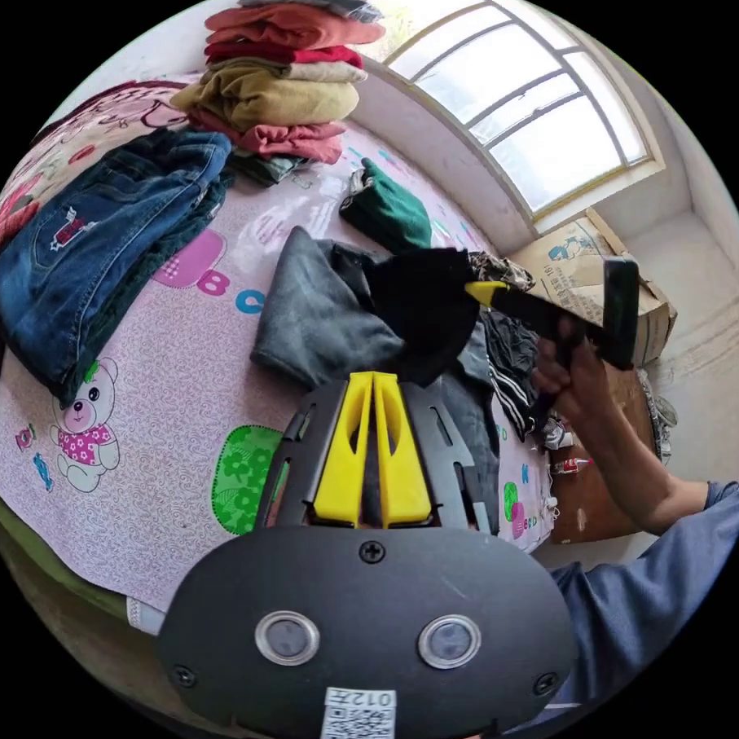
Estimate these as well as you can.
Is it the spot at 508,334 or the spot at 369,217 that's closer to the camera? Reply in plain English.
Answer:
For the spot at 508,334 versus the spot at 369,217, closer to the camera is the spot at 369,217.
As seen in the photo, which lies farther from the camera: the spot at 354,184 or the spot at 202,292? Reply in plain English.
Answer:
Comparing the spot at 202,292 and the spot at 354,184, the more distant object is the spot at 354,184.
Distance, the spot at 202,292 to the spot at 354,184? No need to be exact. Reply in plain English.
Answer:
The Euclidean distance from the spot at 202,292 to the spot at 354,184 measures 44 cm.
